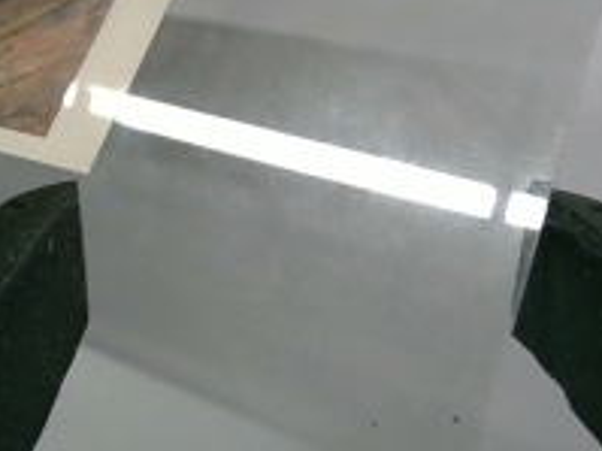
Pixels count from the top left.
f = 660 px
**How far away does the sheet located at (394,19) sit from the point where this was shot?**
around 23.0 cm

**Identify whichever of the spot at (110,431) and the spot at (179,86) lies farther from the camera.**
the spot at (179,86)

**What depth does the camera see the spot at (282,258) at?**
around 18.3 cm

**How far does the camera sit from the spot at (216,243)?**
around 18.9 cm

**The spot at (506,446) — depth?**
around 15.0 cm

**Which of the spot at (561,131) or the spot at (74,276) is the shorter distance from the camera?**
the spot at (74,276)

